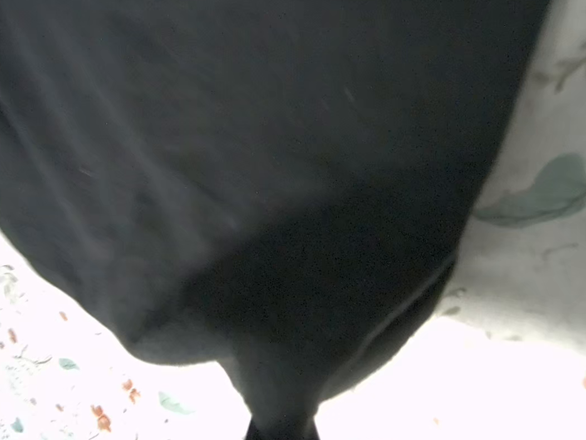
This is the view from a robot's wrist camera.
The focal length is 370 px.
ok so the spot at pixel [363, 9] and the spot at pixel [223, 166], which one is further away from the camera in this shot
Reply in plain English. Comparing the spot at pixel [223, 166] and the spot at pixel [363, 9], the more distant object is the spot at pixel [223, 166].
What is the distance between the camera and the spot at pixel [462, 207], in cm? Reply in plain English. From where the picture was taken, the spot at pixel [462, 207] is about 10.3 centimeters away.
does the camera sit more than 6.9 centimeters from the spot at pixel [541, 374] yes
The spot at pixel [63, 234] or the spot at pixel [576, 140]: which one is farther away from the camera? Reply in plain English. Measured from the camera, the farther of the spot at pixel [63, 234] and the spot at pixel [576, 140] is the spot at pixel [63, 234].
Estimate the true distance between the spot at pixel [63, 234] and the spot at pixel [541, 374]. (Unit: cm) Reply in plain English. As the crow flies, the spot at pixel [63, 234] to the spot at pixel [541, 374] is 19.0 centimeters.
Camera-to-spot at pixel [457, 311] range, in cm? Reply in plain English. The spot at pixel [457, 311] appears at a camera distance of 11.1 centimeters.
